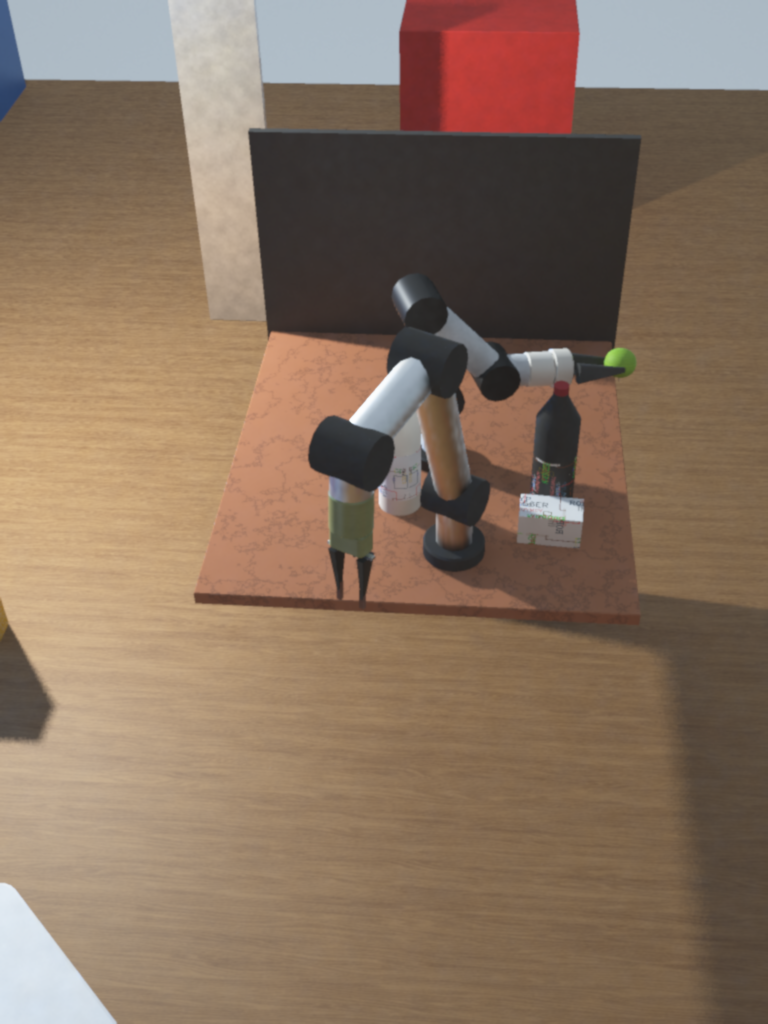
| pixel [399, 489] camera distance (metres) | 2.40 |
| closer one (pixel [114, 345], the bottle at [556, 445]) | bottle at [556, 445] |
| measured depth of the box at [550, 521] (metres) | 2.33 |
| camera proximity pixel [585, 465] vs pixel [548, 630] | pixel [585, 465] |
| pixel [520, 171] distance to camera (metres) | 2.67 |
